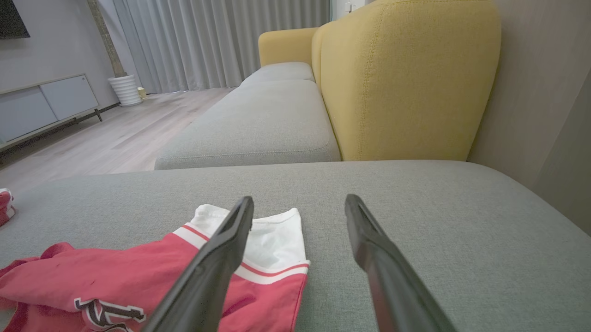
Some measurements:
Prompt: Note to self: check how much farther point (x=386, y=152) is from the camera than point (x=284, y=242).
Response: Something like 30.0 centimetres.

Prompt: So how far away from us is point (x=273, y=108) in this picture?
Response: 86.8 centimetres from the camera.

Prompt: the depth at the yellow backrest at (x=401, y=83)?
Response: It's about 47.7 centimetres away.

Prompt: What is the depth value of point (x=477, y=52)?
Response: I'd say 44.0 centimetres.

Prompt: What is the direct line distance between the yellow backrest at (x=401, y=83) and point (x=273, y=108)?
Response: My estimate is 50.5 centimetres.

Prompt: What distance is point (x=407, y=137) from the camera at?
Response: 53.9 centimetres from the camera.

Prompt: depth of point (x=131, y=23)
Response: That's 317.7 centimetres.

Prompt: Camera distance of point (x=124, y=261)?
Response: 18.8 centimetres from the camera.

